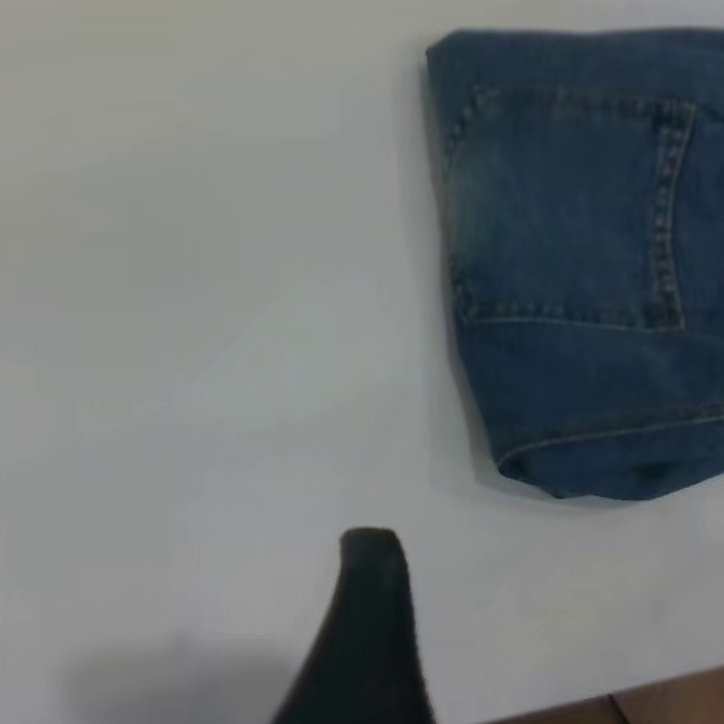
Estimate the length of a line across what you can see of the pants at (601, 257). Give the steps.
Physical size ≈ 23.4 cm
Edge pixels: (601, 33), (601, 496)
Apparent size = 496 - 33 = 463 px
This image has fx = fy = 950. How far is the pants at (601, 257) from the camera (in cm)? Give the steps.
Distance = focal length · physical size / apparent size = 950 · 23.4 / 463 = 48.0 cm
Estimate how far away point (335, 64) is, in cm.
51.8
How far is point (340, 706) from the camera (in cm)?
8.5
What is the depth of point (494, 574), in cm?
46.4
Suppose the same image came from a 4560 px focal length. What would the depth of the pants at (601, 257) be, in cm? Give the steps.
Distance = focal length · physical size / apparent size = 4560 · 23.4 / 463 = 230.5 cm
